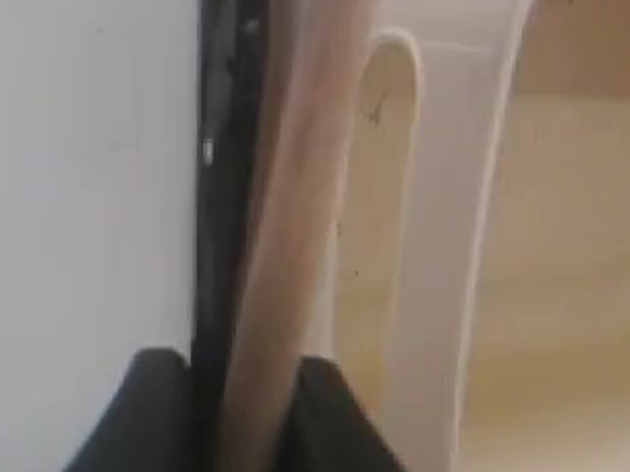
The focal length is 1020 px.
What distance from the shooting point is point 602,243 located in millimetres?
392

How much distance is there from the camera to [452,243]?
0.599 feet

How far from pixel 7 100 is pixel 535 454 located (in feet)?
0.636

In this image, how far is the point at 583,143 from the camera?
1.242 ft

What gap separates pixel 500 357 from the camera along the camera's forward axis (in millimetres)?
371

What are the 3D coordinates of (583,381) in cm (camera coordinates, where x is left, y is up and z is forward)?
(-9.6, -5.2, 37.5)

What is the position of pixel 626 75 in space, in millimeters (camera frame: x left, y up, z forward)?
(-115, 59, 384)

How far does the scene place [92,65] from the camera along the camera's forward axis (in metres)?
0.278

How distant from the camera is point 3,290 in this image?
276 mm

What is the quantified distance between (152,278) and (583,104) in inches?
6.89

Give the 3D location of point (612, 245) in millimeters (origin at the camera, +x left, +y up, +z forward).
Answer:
(-112, -3, 394)

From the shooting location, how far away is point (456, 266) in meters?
0.181

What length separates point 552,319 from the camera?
38.4cm

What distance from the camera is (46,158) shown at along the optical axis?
27.6 centimetres

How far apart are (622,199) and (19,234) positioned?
0.753 feet
